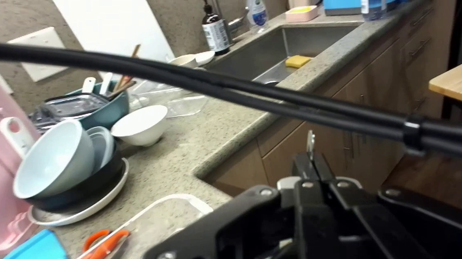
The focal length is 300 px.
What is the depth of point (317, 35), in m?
1.217
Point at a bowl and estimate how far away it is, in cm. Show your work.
Position in the image: (42, 176)
Endpoints: (13, 187), (90, 139)
Apparent span = √((90 - 13)² + (187 - 139)²) = 91 px
Physical span ≈ 14.4 cm
Depth = focal length × physical span / apparent span = 300 × 14.4 / 91 = 47.5 cm
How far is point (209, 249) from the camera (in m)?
0.090
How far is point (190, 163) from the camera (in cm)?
58.2
